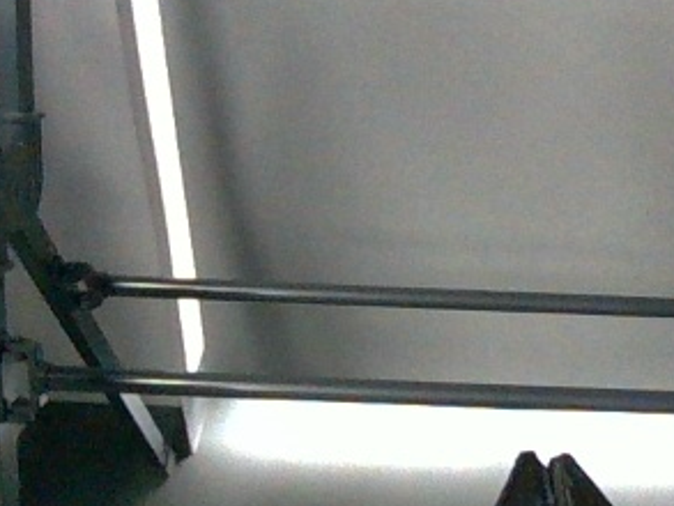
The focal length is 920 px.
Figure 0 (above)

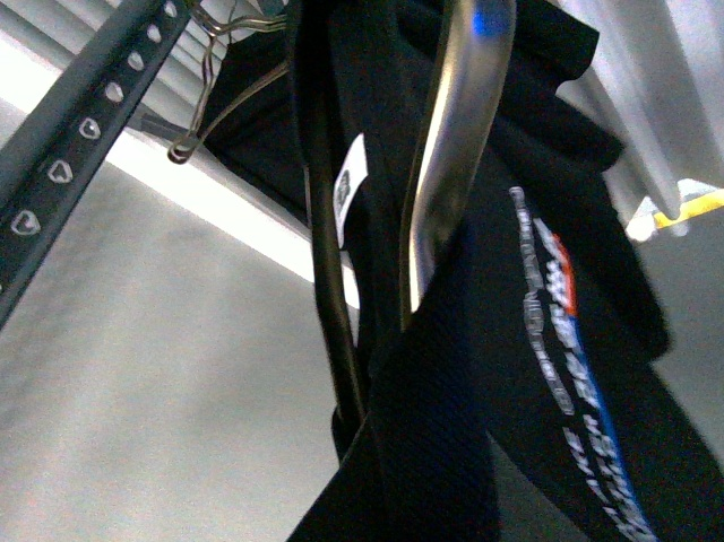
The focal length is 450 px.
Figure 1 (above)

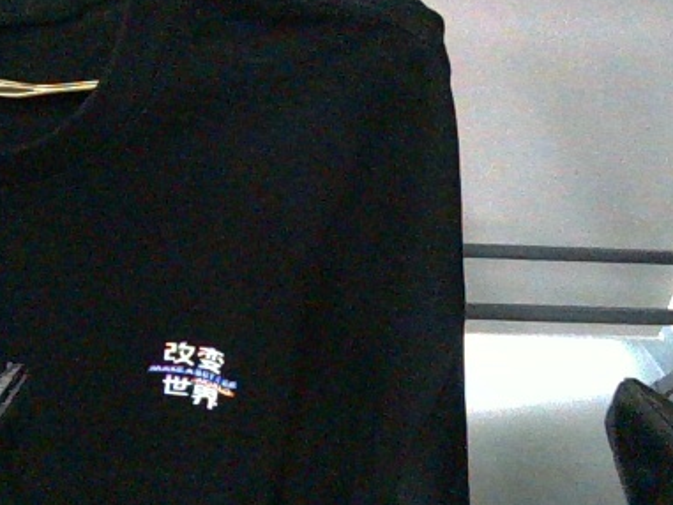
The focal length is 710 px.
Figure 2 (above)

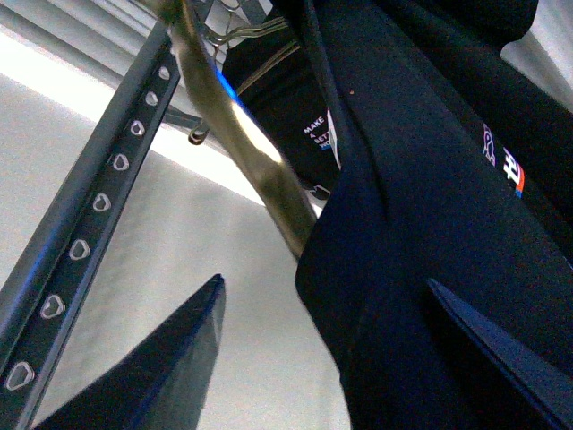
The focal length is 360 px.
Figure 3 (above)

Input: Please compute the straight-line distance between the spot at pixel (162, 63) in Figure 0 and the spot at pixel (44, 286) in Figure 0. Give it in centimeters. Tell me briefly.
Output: They're about 32.8 centimetres apart.
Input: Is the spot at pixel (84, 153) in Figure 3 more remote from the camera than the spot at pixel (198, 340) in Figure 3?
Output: yes
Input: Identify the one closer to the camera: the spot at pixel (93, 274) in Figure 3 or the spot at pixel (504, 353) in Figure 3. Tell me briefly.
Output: The spot at pixel (504, 353) in Figure 3 is closer to the camera.
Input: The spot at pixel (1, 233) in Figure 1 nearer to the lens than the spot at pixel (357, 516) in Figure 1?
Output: no
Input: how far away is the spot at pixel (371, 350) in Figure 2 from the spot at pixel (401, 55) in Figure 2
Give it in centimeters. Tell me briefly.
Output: Best guess: 14.9 centimetres.
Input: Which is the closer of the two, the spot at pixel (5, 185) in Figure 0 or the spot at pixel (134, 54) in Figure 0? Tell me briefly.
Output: Looks like the spot at pixel (5, 185) in Figure 0.
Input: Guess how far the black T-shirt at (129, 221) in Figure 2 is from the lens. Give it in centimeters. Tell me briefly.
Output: The black T-shirt at (129, 221) in Figure 2 sits about 31.1 centimetres away.
